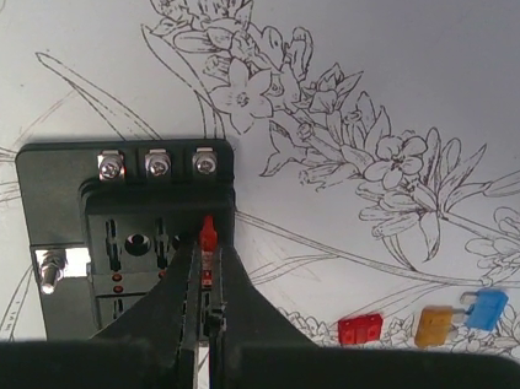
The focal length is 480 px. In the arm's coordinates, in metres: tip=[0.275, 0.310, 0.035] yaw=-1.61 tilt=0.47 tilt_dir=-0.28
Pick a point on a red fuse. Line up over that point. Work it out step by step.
Red fuse: at (357, 330)
Going straight down, the gripper lands at: (187, 217)
Offset right in the picture ~ 0.070 m
Offset up in the picture ~ -0.056 m
Picture right, in the arm's axes = (cos(yaw), sin(yaw)) = (cos(-1.61), sin(-1.61)) = (-0.039, -0.999)
Picture up, in the arm's axes = (-sin(yaw), cos(yaw)) = (0.999, -0.039)
Move = offset right * picture right + offset up * picture up = 0.070 * (-0.039, -0.999) + (-0.056) * (0.999, -0.039) = (-0.059, -0.068) m
New position = tip + move = (0.275, 0.310) + (-0.059, -0.068) = (0.216, 0.242) m
Distance to move = sqrt((-0.059)**2 + (-0.068)**2) = 0.090 m
Lined up before moving (within 0.02 m)? 0.090 >= 0.02, so no
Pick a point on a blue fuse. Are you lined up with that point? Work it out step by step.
Blue fuse: at (487, 303)
Going straight down, the gripper lands at: (187, 217)
Offset right in the picture ~ 0.128 m
Offset up in the picture ~ -0.048 m
Picture right, in the arm's axes = (cos(yaw), sin(yaw)) = (cos(-1.61), sin(-1.61)) = (-0.039, -0.999)
Picture up, in the arm's axes = (-sin(yaw), cos(yaw)) = (0.999, -0.039)
Move = offset right * picture right + offset up * picture up = 0.128 * (-0.039, -0.999) + (-0.048) * (0.999, -0.039) = (-0.053, -0.126) m
New position = tip + move = (0.275, 0.310) + (-0.053, -0.126) = (0.222, 0.184) m
Distance to move = sqrt((-0.053)**2 + (-0.126)**2) = 0.137 m
Lined up (within 0.02 m)? 0.137 >= 0.02, so no
